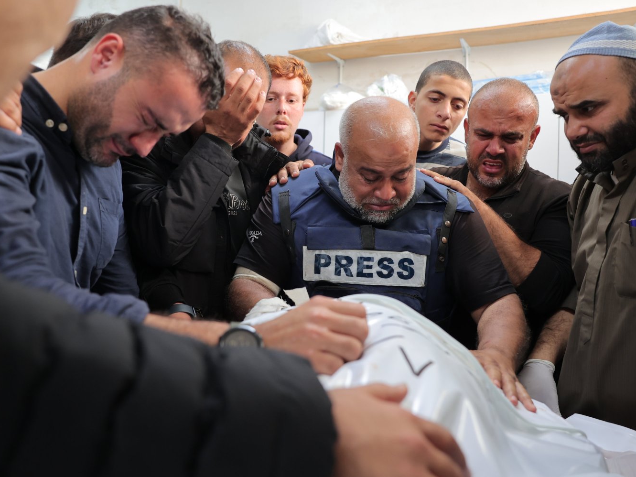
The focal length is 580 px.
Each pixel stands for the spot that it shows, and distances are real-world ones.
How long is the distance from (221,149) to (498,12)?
3.82 m

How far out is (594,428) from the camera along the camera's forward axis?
5.41ft

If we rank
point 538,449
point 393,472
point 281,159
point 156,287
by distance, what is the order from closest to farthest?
point 393,472
point 538,449
point 156,287
point 281,159

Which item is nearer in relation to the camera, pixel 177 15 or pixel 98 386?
pixel 98 386

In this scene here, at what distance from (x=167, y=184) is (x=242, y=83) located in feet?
1.59

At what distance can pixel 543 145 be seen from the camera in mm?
4230

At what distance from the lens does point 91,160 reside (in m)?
1.68

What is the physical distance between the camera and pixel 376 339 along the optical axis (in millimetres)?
1220

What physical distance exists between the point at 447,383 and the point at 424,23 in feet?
15.9

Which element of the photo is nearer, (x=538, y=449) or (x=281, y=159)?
(x=538, y=449)

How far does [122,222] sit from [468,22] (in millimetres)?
4180

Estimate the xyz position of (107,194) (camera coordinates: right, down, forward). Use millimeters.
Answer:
(-667, -139, 1805)

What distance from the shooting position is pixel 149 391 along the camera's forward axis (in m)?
0.58

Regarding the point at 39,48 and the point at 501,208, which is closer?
the point at 39,48

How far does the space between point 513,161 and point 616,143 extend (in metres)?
0.61

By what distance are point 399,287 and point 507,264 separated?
1.66ft

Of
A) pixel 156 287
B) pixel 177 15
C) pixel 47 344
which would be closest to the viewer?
pixel 47 344

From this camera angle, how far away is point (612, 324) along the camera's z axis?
6.70ft

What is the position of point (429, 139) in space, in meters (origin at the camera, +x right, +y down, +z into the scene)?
(0.67, -0.60, 3.52)

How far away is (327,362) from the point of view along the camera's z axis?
117 cm

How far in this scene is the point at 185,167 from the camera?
2097 millimetres

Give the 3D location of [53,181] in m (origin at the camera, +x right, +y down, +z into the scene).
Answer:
(-0.72, -0.15, 1.55)

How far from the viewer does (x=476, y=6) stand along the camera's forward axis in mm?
5123
